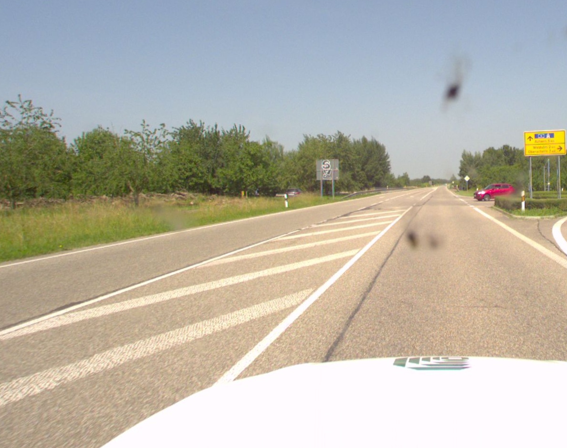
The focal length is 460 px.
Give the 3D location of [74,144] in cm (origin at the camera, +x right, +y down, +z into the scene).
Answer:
(-1890, -782, 5204)

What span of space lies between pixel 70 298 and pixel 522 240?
31.1 ft

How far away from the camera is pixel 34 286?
9066mm

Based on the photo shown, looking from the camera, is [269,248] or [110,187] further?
[110,187]

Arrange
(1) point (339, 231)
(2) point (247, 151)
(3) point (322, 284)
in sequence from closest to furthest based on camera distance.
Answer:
(3) point (322, 284) → (1) point (339, 231) → (2) point (247, 151)

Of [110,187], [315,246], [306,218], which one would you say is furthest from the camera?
[110,187]

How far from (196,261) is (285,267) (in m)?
2.24

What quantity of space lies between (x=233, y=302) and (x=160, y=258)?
205 inches

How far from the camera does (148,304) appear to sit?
7.06 meters

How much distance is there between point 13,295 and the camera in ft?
27.5

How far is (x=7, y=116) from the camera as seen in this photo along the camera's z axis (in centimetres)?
3720

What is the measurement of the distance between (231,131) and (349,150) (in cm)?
2260

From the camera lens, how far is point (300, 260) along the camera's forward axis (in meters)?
9.96

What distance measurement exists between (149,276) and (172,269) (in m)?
0.65

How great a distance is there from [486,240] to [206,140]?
46750 millimetres

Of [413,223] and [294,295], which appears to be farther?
[413,223]

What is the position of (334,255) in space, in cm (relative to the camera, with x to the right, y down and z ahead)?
(118, 68, 1045)

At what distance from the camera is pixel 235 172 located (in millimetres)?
49126

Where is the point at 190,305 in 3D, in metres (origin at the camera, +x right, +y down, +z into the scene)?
(-1.10, 1.02, 6.79)

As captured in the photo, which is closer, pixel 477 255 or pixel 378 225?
pixel 477 255

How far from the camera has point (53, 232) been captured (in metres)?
17.6

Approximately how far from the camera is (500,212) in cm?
2222

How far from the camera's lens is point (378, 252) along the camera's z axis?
10441mm
